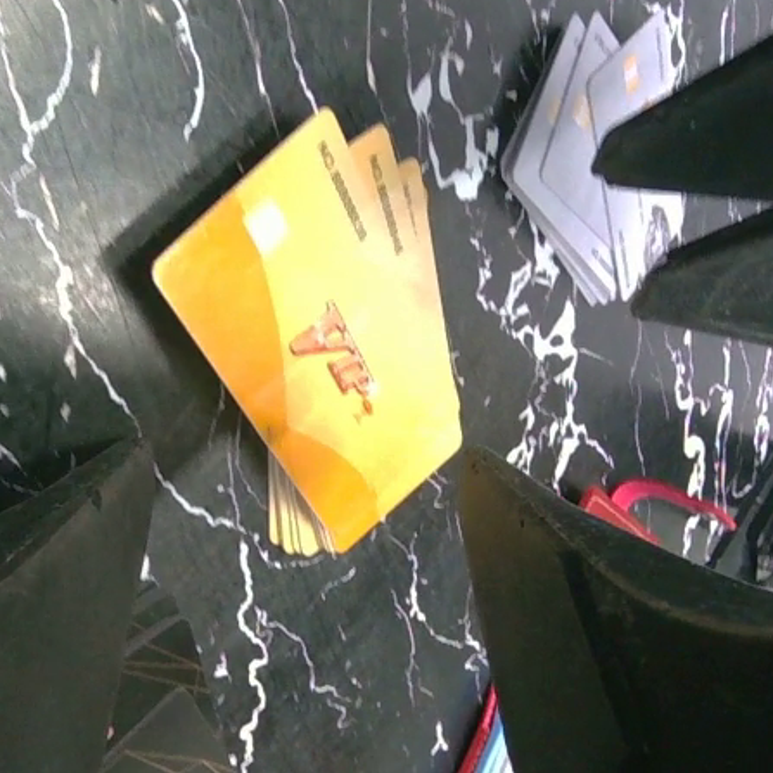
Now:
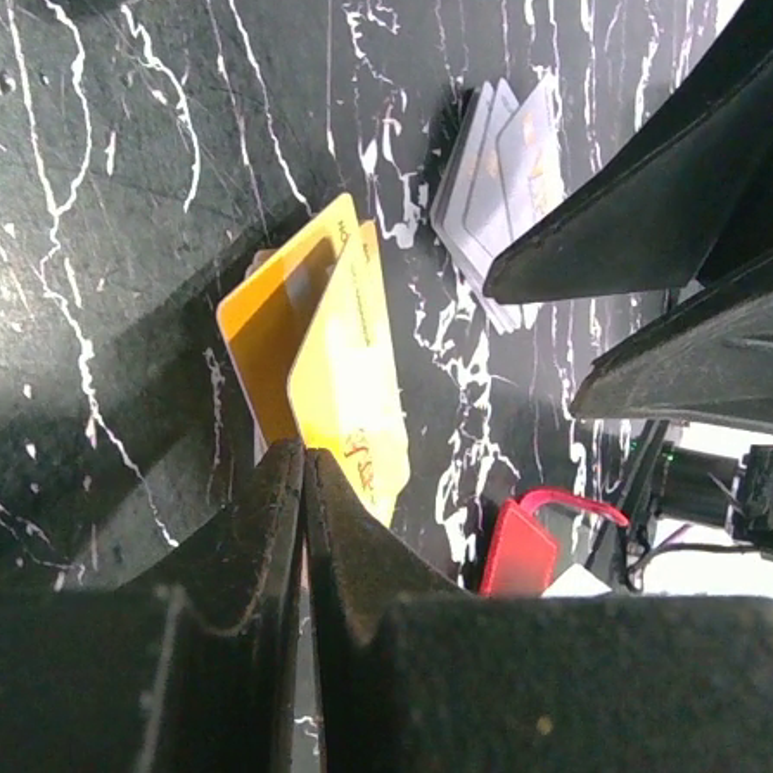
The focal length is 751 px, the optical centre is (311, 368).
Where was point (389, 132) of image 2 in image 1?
[449, 69]
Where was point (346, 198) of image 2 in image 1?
[382, 132]
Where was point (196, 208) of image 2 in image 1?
[198, 136]
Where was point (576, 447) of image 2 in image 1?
[693, 441]
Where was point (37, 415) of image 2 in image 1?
[7, 337]
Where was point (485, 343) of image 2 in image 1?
[570, 313]
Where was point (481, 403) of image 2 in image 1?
[564, 379]
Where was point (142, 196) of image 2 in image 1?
[133, 118]
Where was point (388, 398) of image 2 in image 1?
[430, 358]
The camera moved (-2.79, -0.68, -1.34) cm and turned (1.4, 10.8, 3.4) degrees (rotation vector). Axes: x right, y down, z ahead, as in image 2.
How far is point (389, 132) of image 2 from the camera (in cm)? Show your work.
In image 1: (449, 69)
Lens distortion: small
With the camera's turn undone = (449, 69) rotated by (-1.4, -10.8, -3.4) degrees = (288, 91)
Parallax in x = 288 − 389 = -101 px
Pixels from centre = 288 − 311 = -23 px
Depth = (focal length × move right − pixels from centre × move ahead) ÷ parallax = (751 × (-2.79) − (-23) × (-1.34)) ÷ (-101) = (-2095.29 − 30.82) ÷ (-101) = -2126.11 ÷ (-101) = 21.1 cm
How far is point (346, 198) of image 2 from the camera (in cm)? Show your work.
In image 1: (382, 132)
Lens distortion: small
With the camera's turn undone = (382, 132) rotated by (-1.4, -10.8, -3.4) degrees = (227, 152)
Parallax in x = 227 − 346 = -119 px
Pixels from centre = 227 − 311 = -84 px
Depth = (focal length × move right − pixels from centre × move ahead) ÷ parallax = (751 × (-2.79) − (-84) × (-1.34)) ÷ (-119) = (-2095.29 − 112.56) ÷ (-119) = -2207.85 ÷ (-119) = 18.6 cm
